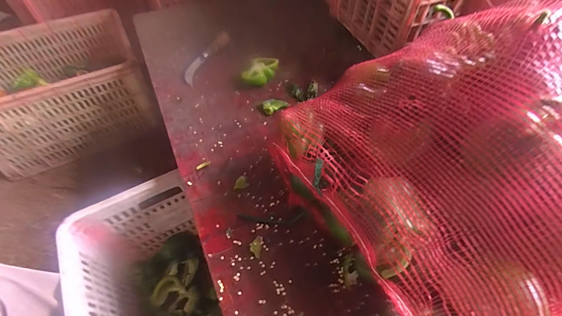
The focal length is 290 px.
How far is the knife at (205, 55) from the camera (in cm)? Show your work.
Edge pixels: (227, 32), (185, 82)
Physical size across the line of sight ~ 16.1 cm
Size in pixels = sqrt((227 - 185)**2 + (82 - 32)**2) = 65 px
Distance = focal length * physical size / size in pixels = 290 * 16.1 / 65 = 71.8 cm
